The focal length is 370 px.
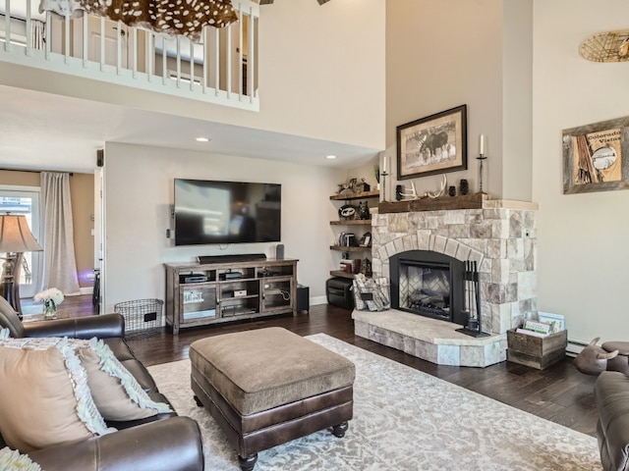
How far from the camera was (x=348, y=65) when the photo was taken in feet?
14.7

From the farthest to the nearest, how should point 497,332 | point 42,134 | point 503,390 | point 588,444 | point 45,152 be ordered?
point 45,152 → point 42,134 → point 497,332 → point 503,390 → point 588,444

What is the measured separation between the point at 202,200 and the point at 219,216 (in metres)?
0.30

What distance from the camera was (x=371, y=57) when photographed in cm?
469

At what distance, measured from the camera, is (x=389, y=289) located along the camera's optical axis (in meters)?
4.53

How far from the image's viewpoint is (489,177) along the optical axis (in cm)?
359

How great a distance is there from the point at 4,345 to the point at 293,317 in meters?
4.07

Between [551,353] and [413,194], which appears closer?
[551,353]

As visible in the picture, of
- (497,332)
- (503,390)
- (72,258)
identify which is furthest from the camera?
(72,258)

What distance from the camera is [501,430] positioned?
2.26 metres

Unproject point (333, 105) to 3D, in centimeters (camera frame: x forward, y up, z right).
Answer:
(437, 155, 23)

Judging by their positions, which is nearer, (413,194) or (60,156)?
(413,194)

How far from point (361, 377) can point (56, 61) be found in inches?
137

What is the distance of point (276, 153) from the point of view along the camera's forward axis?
200 inches

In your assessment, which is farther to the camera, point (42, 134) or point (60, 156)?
point (60, 156)

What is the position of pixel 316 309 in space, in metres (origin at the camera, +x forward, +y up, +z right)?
(5.66, -1.14, 0.04)

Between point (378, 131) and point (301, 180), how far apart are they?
5.30ft

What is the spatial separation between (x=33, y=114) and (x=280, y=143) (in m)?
2.42

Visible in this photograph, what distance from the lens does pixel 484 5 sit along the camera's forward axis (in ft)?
12.1

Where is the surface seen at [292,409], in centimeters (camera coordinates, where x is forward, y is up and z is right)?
(198, -94, -12)

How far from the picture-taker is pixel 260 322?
16.1 ft

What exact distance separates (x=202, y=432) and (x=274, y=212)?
3488 millimetres

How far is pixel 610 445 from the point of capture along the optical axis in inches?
54.9
